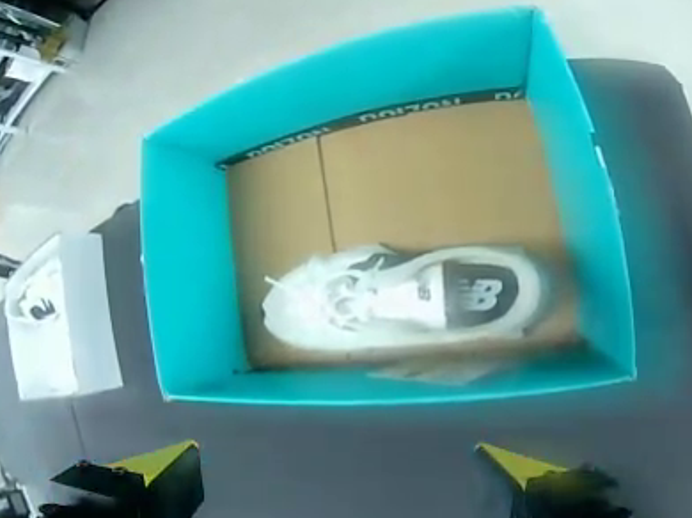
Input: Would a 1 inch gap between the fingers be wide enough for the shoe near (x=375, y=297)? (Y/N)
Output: N.
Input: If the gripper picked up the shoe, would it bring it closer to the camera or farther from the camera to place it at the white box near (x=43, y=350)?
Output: Farther.
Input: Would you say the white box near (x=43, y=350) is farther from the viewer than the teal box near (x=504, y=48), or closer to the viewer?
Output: Farther.
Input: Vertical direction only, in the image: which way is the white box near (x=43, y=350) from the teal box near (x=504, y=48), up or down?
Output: Down.
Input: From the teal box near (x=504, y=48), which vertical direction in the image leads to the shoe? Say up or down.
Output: Down.
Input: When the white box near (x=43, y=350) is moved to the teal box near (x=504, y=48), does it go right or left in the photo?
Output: Right.
